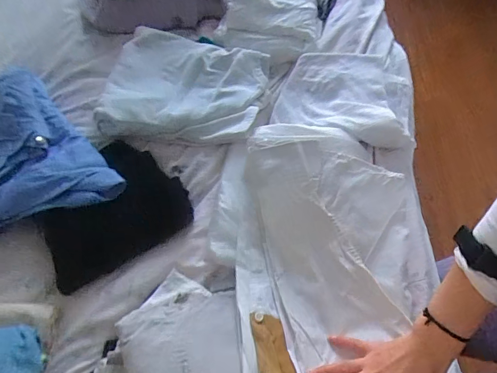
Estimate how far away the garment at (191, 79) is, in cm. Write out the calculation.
Endpoints: (105, 86), (267, 85)
Physical size ~ 32.0 cm
Apparent size = sqrt((267 - 105)**2 + (86 - 85)**2) = 162 px
Focal length ~ 370 px
Distance from the camera = focal length * physical size / apparent size = 370 * 32.0 / 162 = 73.1 cm
